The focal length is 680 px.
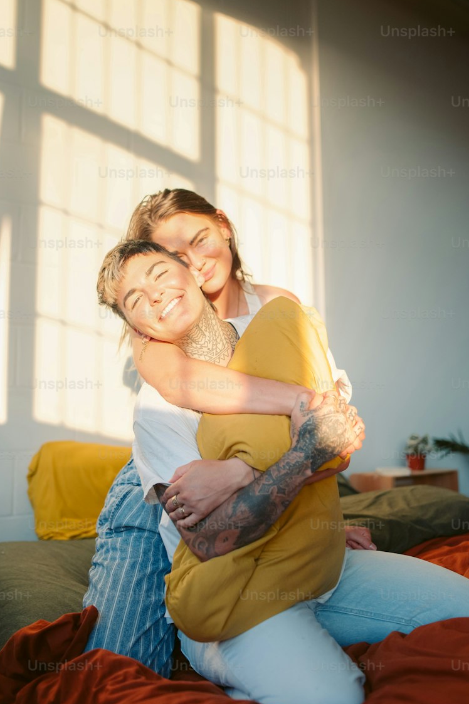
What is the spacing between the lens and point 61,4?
3.27 metres

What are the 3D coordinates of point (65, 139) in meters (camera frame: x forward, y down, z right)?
(3.21, -1.01, -0.80)

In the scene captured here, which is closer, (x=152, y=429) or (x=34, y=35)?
(x=152, y=429)

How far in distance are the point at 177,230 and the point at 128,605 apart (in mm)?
1100

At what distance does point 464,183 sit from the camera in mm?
5062

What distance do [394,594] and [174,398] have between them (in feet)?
2.19

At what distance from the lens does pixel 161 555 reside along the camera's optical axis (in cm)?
175

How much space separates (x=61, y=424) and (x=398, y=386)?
2289mm

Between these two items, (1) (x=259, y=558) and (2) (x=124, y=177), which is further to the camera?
(2) (x=124, y=177)

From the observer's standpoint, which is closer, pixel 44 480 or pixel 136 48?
pixel 44 480

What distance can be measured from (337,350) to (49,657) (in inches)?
117

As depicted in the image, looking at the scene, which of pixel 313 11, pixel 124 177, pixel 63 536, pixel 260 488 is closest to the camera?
pixel 260 488

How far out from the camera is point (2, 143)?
3.03 meters

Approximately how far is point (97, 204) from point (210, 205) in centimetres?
118

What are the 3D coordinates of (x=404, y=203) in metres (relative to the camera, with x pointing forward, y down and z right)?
(4.64, -1.02, 1.16)

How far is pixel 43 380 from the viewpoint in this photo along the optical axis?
3.07 m

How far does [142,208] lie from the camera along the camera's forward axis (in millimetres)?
2212

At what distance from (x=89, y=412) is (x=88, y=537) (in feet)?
2.07

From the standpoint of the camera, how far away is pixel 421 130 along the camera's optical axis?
4.81 meters

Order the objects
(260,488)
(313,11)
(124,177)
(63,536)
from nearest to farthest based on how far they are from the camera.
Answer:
1. (260,488)
2. (63,536)
3. (124,177)
4. (313,11)

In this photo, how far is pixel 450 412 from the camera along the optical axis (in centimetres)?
473

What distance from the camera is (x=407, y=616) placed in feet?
4.94

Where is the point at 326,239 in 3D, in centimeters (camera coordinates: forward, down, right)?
(417, -69, 57)
